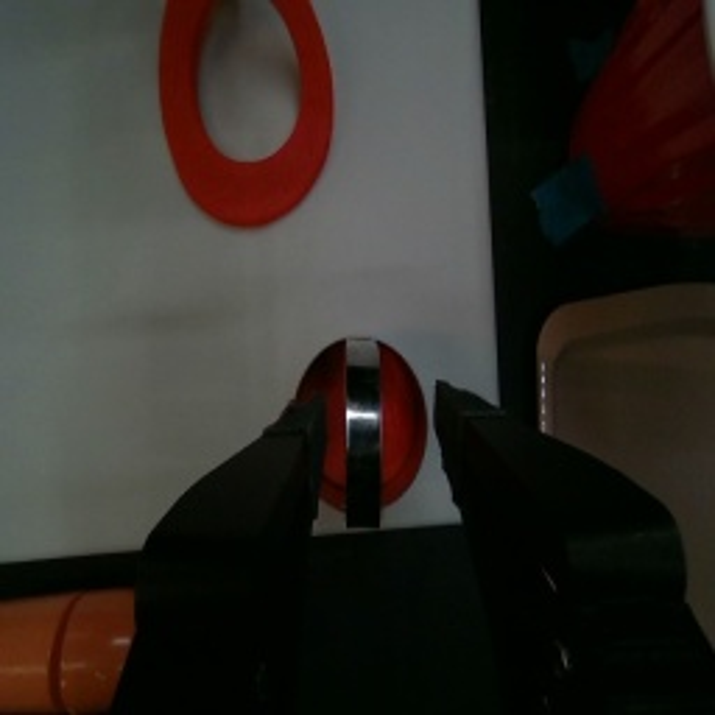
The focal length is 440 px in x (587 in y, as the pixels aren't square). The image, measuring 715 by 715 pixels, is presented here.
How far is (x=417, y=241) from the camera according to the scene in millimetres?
190

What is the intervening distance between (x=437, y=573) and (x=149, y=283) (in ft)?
0.523

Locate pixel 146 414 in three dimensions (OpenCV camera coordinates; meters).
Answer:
(-0.091, 0.018, 0.190)

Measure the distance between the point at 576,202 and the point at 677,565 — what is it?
0.159 m

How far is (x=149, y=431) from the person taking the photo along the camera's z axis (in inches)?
7.48

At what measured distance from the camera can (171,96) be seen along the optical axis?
18.4 cm

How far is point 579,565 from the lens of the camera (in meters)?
0.070

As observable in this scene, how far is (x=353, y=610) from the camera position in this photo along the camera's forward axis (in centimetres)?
19.4

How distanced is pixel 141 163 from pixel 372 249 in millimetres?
106

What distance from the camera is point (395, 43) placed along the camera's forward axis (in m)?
0.191

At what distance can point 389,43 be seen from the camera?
0.191 metres

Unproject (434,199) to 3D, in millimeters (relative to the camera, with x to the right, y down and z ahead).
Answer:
(35, -52, 191)

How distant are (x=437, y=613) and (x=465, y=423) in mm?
108

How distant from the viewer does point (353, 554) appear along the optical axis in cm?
19.4

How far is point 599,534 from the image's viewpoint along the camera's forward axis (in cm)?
7.1

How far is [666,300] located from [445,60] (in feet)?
0.425

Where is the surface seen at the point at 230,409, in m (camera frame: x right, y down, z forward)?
(-0.054, 0.017, 0.190)

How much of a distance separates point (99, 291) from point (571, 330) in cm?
21.2
